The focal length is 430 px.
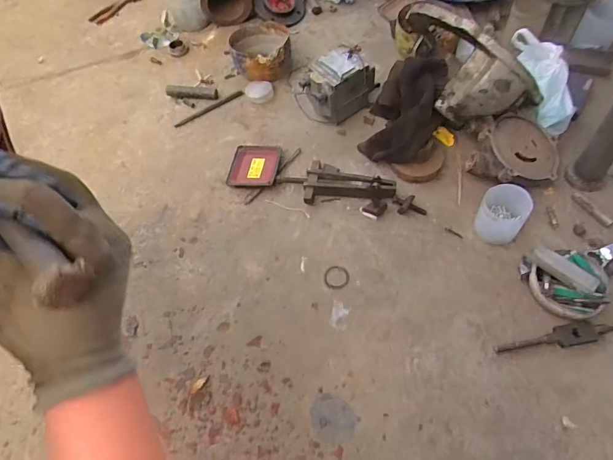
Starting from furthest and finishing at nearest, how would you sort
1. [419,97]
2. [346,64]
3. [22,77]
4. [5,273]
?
[22,77] > [346,64] > [419,97] > [5,273]

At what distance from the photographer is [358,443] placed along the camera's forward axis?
0.739 m

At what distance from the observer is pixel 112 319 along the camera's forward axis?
0.292 metres

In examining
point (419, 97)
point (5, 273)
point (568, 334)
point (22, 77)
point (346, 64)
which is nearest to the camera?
point (5, 273)

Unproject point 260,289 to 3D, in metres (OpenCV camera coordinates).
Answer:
(-0.097, 0.125, 0.895)

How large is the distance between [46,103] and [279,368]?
1.064 m

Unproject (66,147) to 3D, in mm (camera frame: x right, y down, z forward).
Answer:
(-648, -223, 1156)

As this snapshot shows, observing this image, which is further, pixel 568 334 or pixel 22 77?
pixel 22 77

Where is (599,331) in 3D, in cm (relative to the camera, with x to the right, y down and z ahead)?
(56.4, 19.4, 82.3)

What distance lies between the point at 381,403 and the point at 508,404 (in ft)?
0.749

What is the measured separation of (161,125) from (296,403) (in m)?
0.799

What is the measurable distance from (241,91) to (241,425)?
0.850 metres

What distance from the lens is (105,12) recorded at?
4.886ft

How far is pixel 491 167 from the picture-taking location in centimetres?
93.4

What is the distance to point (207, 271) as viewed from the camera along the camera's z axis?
92.3cm

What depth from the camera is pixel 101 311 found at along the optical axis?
28.1cm

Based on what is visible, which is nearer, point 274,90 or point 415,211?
point 415,211

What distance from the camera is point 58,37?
1.439 meters

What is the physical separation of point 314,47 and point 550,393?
1.054 meters

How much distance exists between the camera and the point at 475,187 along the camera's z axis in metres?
0.967

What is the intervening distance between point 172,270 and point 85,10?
44.85 inches

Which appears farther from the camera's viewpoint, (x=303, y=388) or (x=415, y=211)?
(x=415, y=211)

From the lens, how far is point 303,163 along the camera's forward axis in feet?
3.461
